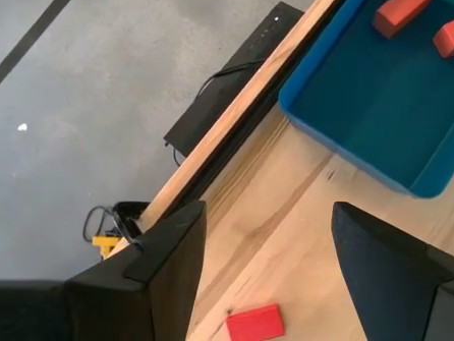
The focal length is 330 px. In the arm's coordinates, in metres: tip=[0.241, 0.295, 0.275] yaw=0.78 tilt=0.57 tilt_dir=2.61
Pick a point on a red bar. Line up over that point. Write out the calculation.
Red bar: at (253, 324)
Spot straight below the gripper: (296, 224)
Offset right in the picture ≈ -0.050 m
Offset up in the picture ≈ -0.109 m
Picture right, in the arm's axes = (cos(yaw), sin(yaw)) = (cos(0.78), sin(0.78)) = (0.711, 0.703)
Picture up, in the arm's axes = (-sin(yaw), cos(yaw)) = (-0.703, 0.711)
Move = offset right × picture right + offset up × picture up = -0.050 × (0.711, 0.703) + (-0.109) × (-0.703, 0.711) = (0.041, -0.113) m
Goal = tip + move = (0.241, 0.295) + (0.041, -0.113) = (0.282, 0.182) m
Distance to move = √(0.041² + (-0.113)²) = 0.120 m
Already lined up (within 0.02 m)? 0.120 ≥ 0.02, so no
